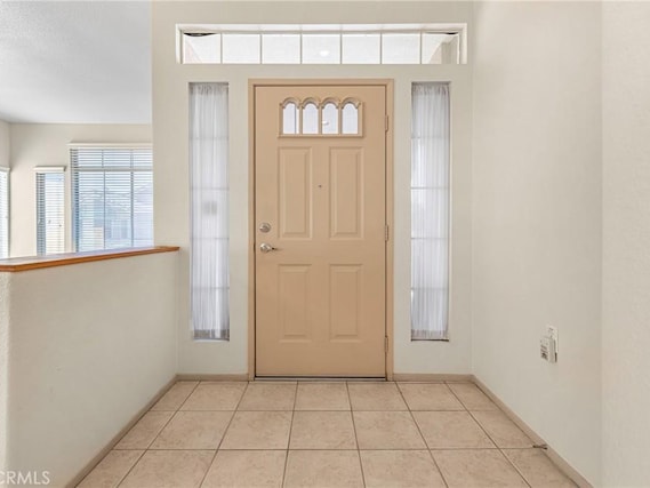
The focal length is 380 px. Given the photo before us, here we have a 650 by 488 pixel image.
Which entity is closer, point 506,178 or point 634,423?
point 634,423

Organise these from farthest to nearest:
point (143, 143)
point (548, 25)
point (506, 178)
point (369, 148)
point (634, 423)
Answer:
1. point (143, 143)
2. point (369, 148)
3. point (506, 178)
4. point (548, 25)
5. point (634, 423)

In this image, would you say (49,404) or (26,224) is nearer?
(49,404)

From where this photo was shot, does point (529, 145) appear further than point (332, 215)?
No

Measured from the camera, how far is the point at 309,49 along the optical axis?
274 centimetres

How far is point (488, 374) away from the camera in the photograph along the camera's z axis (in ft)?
8.10

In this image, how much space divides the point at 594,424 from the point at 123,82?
5070 mm

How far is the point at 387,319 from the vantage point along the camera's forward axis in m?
2.73

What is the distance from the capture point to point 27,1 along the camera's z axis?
2.81 m

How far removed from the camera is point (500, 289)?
2.29 meters

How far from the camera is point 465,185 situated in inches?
106

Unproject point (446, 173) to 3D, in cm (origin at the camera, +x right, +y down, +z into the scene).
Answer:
(87, -51, 274)

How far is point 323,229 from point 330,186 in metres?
0.31

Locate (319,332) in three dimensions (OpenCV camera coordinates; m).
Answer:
(-0.04, 0.63, 2.73)

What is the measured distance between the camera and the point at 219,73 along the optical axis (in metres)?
2.68

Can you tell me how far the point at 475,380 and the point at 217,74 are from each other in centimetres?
282

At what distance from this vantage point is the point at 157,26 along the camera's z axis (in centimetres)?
269

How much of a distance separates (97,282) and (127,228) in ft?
15.1

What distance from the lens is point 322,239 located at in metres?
2.72

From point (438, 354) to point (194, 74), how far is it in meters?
2.64

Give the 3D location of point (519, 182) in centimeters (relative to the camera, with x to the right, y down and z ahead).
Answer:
(105, -33, 206)

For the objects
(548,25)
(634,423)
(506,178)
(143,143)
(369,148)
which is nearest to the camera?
(634,423)

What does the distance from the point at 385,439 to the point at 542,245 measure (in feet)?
4.08
